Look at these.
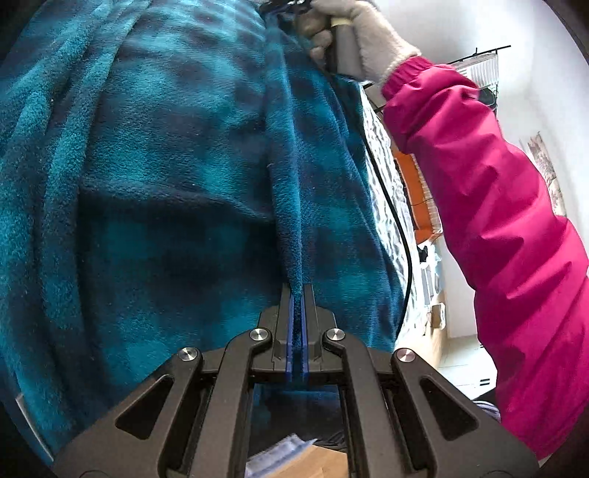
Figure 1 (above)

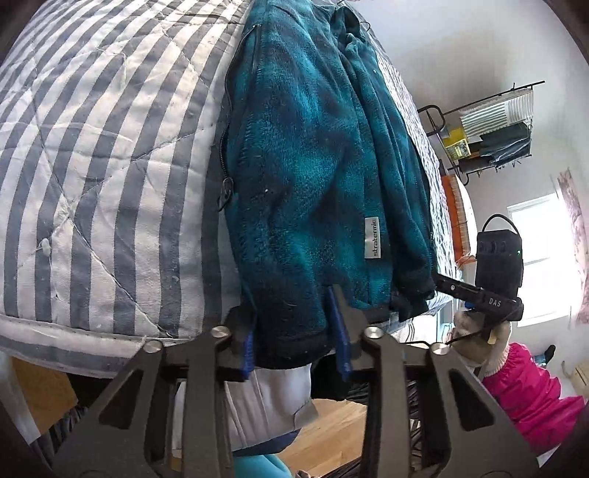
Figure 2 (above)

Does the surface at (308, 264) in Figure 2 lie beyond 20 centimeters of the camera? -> no
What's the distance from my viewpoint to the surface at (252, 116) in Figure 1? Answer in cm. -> The distance between the lens and the surface at (252, 116) in Figure 1 is 15.6 centimeters.
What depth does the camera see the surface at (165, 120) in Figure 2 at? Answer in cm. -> The surface at (165, 120) in Figure 2 lies at roughly 10.1 centimeters from the camera.
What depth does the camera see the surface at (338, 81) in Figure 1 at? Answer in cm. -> Measured from the camera, the surface at (338, 81) in Figure 1 is 23.3 centimeters away.
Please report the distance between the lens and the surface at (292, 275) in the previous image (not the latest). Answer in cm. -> The surface at (292, 275) in the previous image (not the latest) is at a depth of 12.7 centimeters.
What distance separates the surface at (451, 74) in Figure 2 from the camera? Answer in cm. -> From the lens, the surface at (451, 74) in Figure 2 is about 138.2 centimeters away.
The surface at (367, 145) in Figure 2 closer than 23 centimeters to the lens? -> yes
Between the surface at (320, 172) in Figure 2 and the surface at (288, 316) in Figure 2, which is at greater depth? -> Out of the surface at (320, 172) in Figure 2 and the surface at (288, 316) in Figure 2, the one further from the camera is the surface at (320, 172) in Figure 2.
